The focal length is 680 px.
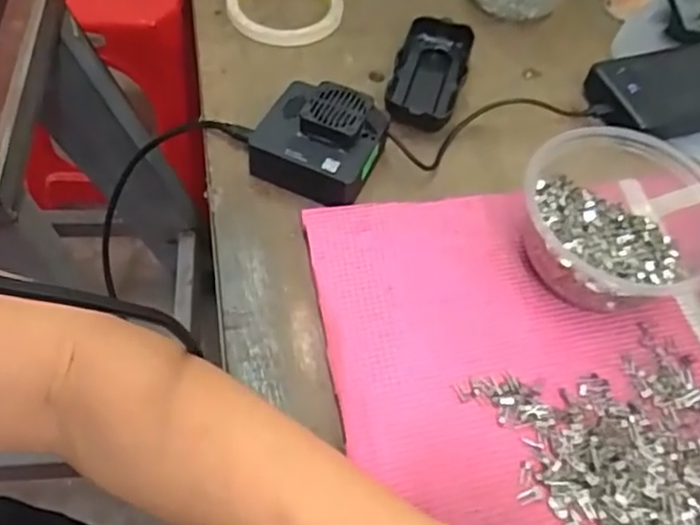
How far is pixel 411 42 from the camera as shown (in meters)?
0.530

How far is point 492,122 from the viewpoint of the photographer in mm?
502

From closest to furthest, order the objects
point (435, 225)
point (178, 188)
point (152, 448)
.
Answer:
point (152, 448)
point (435, 225)
point (178, 188)

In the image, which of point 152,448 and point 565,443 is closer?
point 152,448

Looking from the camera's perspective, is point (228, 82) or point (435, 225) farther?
point (228, 82)

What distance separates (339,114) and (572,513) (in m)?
0.266

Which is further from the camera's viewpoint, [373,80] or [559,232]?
[373,80]

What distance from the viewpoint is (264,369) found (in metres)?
0.395

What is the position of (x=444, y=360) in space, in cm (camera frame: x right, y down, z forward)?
(5.3, 5.5, 39.3)

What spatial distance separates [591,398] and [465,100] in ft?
0.768

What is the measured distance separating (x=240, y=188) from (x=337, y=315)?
11.8 cm

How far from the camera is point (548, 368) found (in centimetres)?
39.5

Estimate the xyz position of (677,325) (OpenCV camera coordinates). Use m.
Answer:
(0.196, 0.037, 0.421)

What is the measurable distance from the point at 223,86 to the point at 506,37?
0.793 feet

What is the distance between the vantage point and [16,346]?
265 millimetres

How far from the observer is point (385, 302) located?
41.1 cm

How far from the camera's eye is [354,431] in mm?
365

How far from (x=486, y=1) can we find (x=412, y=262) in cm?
28.5

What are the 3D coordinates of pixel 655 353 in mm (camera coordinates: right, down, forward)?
(176, 52, 407)

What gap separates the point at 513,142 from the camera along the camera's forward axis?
1.622 ft

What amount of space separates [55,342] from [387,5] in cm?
41.3

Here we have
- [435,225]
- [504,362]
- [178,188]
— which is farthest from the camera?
[178,188]

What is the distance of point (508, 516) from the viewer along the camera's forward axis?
351 mm
